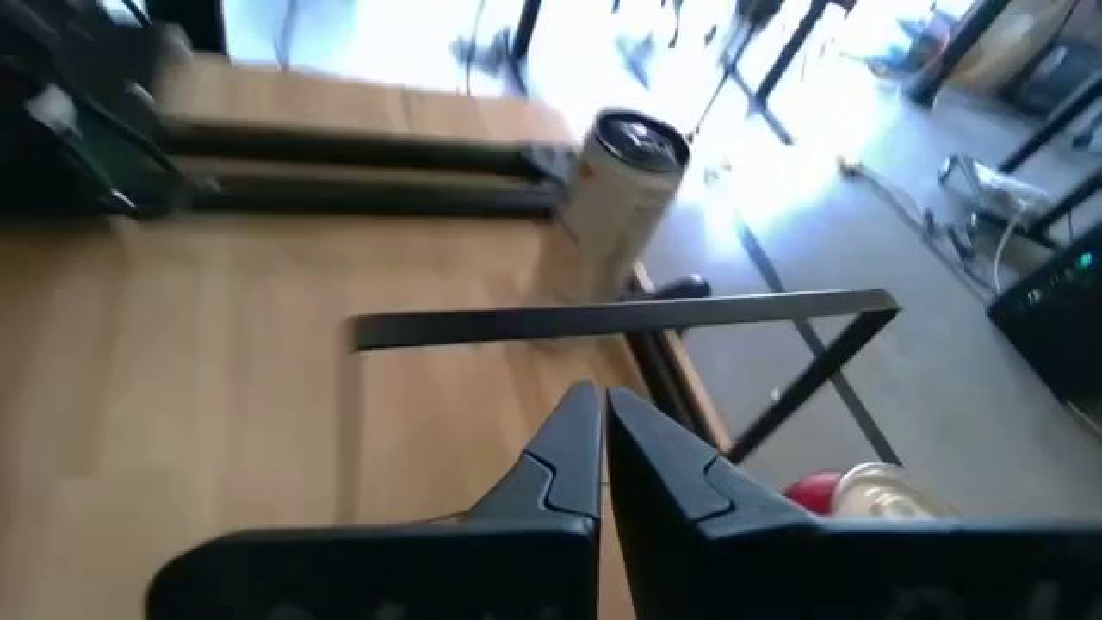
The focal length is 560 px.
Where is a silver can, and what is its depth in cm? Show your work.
Position in the image: (632, 161)
Edge pixels: (569, 196), (651, 231)
Apparent size = √((651 - 569)² + (231 - 196)²) = 89 px
True size ≈ 4.7 cm
Depth = focal length · true size / apparent size = 560 · 4.7 / 89 = 29.6 cm
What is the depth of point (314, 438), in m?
0.293
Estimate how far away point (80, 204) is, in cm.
31.7
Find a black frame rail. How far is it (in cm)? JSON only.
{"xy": [396, 329], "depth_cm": 13.8}
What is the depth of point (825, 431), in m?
1.624
